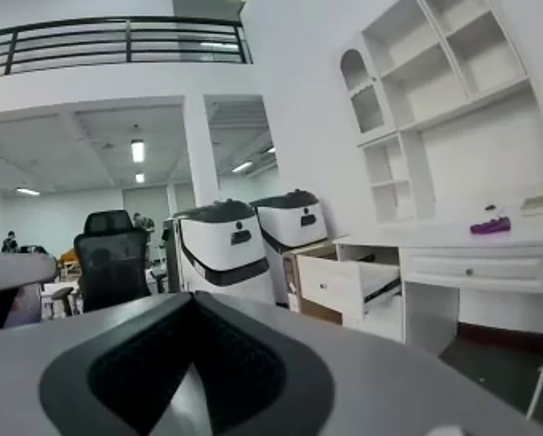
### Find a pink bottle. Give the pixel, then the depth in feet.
not in view

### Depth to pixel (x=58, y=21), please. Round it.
5 feet

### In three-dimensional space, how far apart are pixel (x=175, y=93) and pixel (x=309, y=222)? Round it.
6 feet

